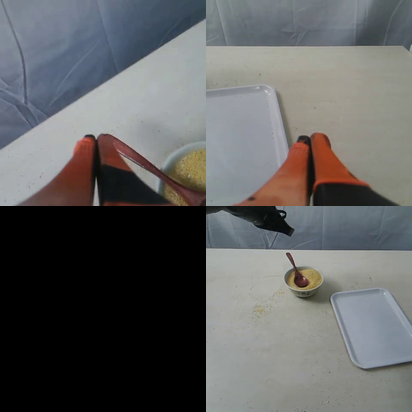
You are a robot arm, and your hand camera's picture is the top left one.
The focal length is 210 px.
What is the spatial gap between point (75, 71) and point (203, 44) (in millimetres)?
288

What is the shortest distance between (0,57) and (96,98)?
0.204 m

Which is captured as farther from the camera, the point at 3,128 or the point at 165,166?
the point at 3,128

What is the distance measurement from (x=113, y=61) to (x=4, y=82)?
10.87 inches

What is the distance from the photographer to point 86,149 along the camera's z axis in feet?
0.320

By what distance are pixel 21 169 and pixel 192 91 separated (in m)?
0.308

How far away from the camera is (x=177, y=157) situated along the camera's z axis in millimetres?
257

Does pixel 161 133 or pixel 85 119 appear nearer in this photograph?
pixel 161 133

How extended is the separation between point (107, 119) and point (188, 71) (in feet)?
0.533

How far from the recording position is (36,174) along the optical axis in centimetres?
34.0

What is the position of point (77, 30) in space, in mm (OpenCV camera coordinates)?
(-54, -155, 442)

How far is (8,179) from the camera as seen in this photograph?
1.136 ft

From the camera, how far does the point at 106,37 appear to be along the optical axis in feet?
1.628

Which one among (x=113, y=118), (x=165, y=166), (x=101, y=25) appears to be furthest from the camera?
(x=101, y=25)

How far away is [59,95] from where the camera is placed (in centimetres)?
56.7

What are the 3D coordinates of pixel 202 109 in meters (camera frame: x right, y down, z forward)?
(0.152, 0.010, 0.332)

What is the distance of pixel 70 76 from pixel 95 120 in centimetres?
20.7

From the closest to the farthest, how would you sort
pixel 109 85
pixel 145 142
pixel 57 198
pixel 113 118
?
pixel 57 198 → pixel 145 142 → pixel 113 118 → pixel 109 85

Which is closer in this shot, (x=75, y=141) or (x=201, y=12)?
(x=75, y=141)

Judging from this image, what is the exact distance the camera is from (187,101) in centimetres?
34.4

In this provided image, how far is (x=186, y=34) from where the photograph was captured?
415 millimetres

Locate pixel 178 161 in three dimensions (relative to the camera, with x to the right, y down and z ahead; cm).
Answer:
(8.8, 6.8, 25.9)

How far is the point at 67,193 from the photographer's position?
66 mm

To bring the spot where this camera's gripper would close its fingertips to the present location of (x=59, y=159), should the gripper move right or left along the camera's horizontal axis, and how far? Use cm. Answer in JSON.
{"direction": "left", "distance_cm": 6.7}

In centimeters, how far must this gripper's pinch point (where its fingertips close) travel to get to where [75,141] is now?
23.9

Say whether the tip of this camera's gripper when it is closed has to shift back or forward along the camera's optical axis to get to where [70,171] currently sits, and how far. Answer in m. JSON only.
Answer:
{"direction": "back", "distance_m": 0.041}

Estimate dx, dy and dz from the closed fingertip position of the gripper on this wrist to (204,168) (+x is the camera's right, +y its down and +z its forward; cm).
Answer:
(11.6, 4.6, 12.6)
